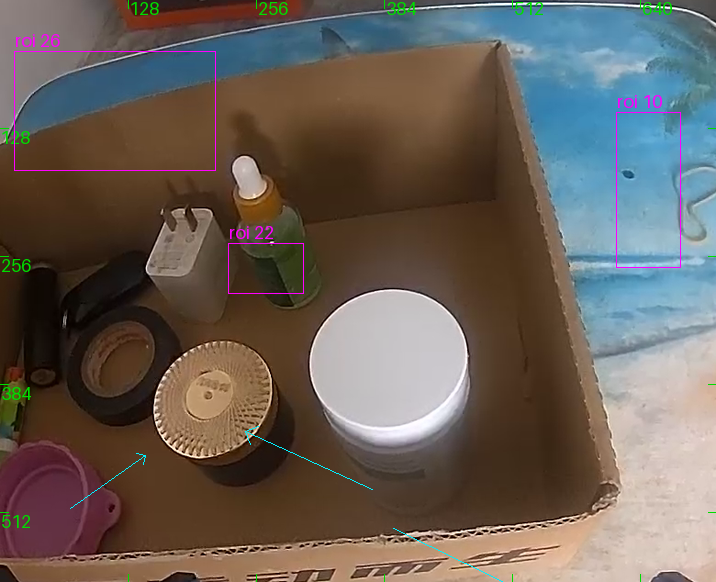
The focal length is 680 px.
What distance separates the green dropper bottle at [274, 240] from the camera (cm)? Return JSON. {"estimate_cm": 31.5}
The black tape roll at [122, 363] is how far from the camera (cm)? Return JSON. {"estimate_cm": 35.8}
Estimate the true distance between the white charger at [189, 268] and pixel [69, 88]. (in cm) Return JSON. {"estimate_cm": 30.5}
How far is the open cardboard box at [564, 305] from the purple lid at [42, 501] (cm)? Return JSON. {"estimate_cm": 26.8}
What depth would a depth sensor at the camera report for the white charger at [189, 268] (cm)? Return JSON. {"estimate_cm": 32.6}
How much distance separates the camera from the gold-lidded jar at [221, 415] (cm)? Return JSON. {"estimate_cm": 28.2}
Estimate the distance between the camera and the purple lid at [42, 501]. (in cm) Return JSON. {"estimate_cm": 31.3}
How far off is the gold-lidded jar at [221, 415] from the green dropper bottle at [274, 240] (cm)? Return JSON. {"estimate_cm": 8.4}
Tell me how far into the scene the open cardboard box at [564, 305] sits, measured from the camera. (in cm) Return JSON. {"estimate_cm": 21.1}
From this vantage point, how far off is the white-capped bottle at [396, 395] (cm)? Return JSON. {"estimate_cm": 20.7}
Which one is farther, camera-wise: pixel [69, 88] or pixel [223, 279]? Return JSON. {"estimate": "pixel [69, 88]"}
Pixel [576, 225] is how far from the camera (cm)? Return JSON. {"estimate_cm": 36.3}
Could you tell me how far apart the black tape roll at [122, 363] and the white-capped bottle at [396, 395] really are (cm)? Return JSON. {"estimate_cm": 20.6}
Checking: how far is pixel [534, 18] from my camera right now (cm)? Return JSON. {"estimate_cm": 47.4}
